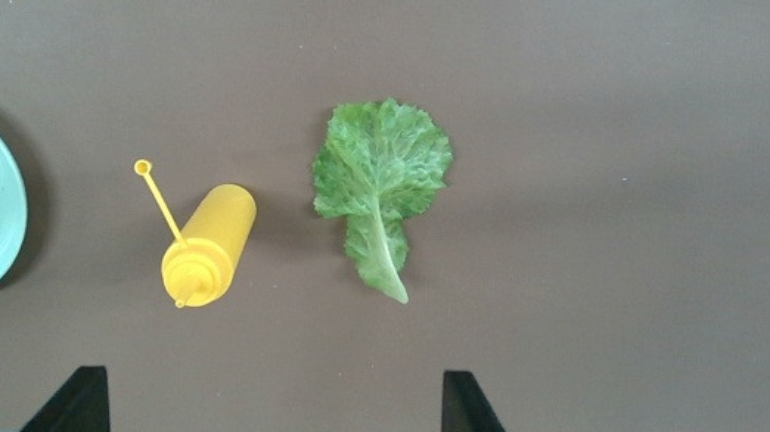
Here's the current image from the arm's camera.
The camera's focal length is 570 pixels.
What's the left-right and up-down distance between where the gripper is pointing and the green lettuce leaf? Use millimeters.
right 70 / up 37

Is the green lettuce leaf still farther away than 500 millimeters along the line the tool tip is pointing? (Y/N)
N

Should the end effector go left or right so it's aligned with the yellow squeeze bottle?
left

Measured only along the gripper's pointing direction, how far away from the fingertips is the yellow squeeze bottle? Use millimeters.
199

